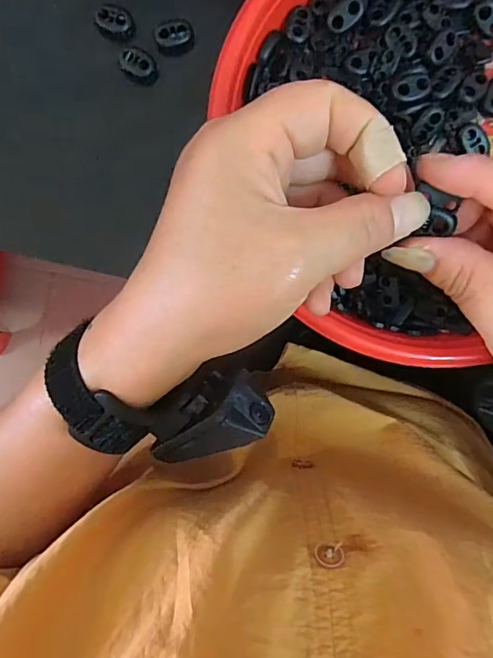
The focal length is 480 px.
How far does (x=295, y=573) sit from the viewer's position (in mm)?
209

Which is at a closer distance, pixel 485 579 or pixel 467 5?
pixel 485 579

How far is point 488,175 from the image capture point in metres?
0.172

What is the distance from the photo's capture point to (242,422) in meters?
0.222

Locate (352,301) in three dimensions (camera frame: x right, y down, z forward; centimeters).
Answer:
(5.9, -1.5, 27.2)

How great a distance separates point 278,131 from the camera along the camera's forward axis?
6.54 inches

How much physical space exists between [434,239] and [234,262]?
0.282ft

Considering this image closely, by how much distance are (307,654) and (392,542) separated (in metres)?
0.061

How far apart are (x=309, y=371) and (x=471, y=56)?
0.216 meters

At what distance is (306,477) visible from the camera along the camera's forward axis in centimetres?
27.2

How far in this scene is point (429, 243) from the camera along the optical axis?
0.642 ft

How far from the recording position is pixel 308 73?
270 mm

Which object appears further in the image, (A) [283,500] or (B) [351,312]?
(B) [351,312]

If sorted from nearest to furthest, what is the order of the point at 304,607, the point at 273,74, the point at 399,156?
the point at 399,156 → the point at 304,607 → the point at 273,74

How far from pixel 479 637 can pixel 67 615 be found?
0.524 feet

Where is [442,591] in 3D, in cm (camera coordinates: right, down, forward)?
(7.9, 10.7, 19.9)

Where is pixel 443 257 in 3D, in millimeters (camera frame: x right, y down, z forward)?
(78, -28, 195)

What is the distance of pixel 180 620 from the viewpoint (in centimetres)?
17.6

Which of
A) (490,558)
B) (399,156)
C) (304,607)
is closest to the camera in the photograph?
(399,156)

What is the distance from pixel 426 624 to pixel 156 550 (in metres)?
0.115

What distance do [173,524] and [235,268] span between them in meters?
0.138

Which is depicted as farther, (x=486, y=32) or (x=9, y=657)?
(x=486, y=32)

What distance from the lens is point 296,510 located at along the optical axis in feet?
0.788
